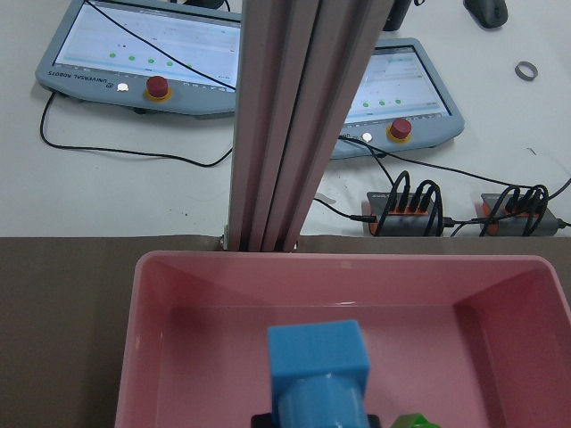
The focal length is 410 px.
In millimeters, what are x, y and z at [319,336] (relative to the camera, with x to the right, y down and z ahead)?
(11, 40, 138)

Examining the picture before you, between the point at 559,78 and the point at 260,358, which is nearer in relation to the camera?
the point at 260,358

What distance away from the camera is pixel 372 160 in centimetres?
62.6

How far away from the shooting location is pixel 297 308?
15.27 inches

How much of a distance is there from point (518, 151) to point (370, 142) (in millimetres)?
278

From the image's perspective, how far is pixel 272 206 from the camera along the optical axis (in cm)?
31.6

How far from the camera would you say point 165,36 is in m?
0.655

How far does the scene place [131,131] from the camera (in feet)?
1.950

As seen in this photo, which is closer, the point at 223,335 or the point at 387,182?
the point at 223,335

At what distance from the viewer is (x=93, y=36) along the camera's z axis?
633 mm

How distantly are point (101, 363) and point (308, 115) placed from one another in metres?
0.265

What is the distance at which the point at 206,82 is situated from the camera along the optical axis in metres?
0.617

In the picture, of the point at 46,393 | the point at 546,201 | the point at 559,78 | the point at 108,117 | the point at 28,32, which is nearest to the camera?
the point at 46,393

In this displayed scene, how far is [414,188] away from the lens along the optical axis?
24.13 inches

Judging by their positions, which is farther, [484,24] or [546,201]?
[484,24]

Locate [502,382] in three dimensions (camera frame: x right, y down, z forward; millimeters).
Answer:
(197, 151, 375)

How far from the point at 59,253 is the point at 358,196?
0.381 metres

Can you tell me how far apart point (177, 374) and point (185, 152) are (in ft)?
1.102

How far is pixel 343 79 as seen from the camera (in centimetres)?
21.1

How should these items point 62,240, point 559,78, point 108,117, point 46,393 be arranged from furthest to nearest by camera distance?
point 559,78 → point 108,117 → point 62,240 → point 46,393

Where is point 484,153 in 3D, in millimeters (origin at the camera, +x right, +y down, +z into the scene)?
(323, -102, 674)

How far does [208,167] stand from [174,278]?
0.943 ft

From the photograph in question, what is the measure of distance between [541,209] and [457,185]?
0.127 metres
